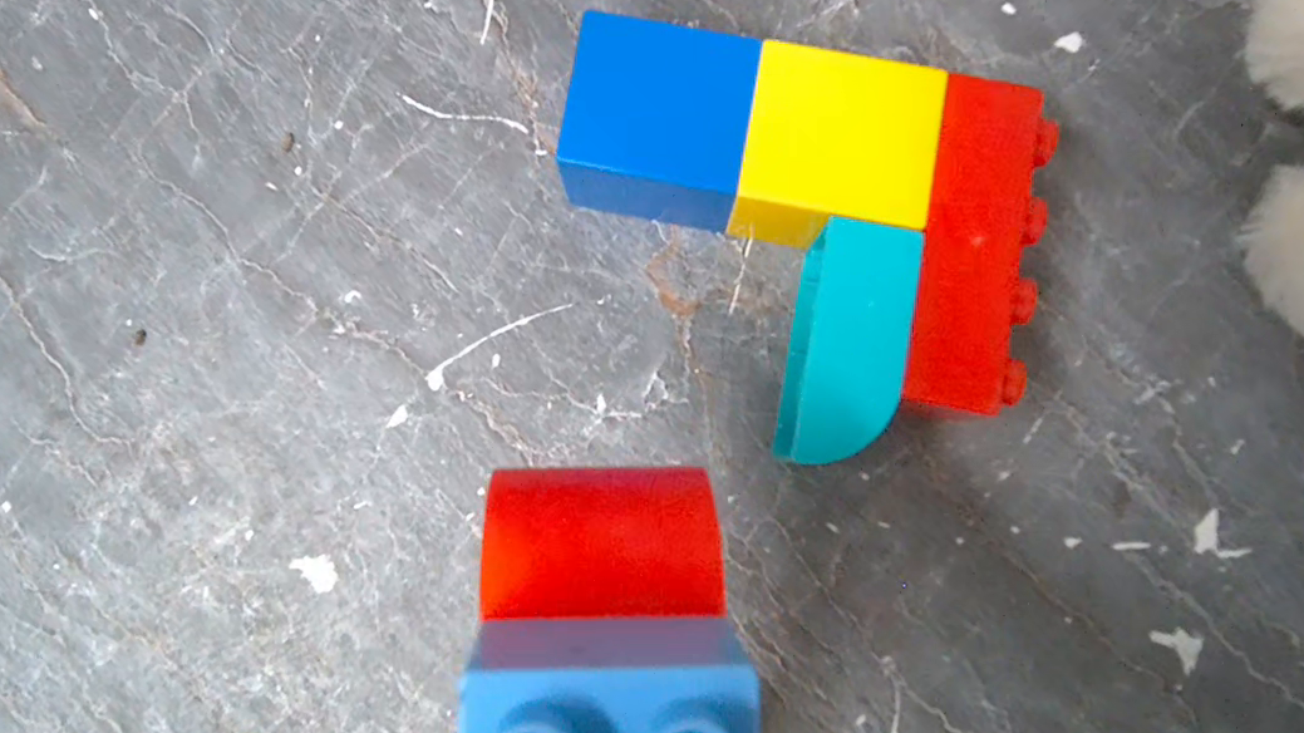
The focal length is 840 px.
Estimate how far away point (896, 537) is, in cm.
19.2
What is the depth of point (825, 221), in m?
0.173
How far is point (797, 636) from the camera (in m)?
0.191
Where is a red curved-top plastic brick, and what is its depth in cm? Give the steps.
Position in the image: (596, 539)
Opposite edges: (482, 545), (721, 541)
Size in pixels = √((721 - 482)² + (545 - 541)²) = 239 px
Real size ≈ 2.8 cm
Distance from the camera = focal length · real size / size in pixels = 840 · 2.8 / 239 = 9.8 cm
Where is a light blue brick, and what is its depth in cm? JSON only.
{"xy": [605, 711], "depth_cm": 8.2}
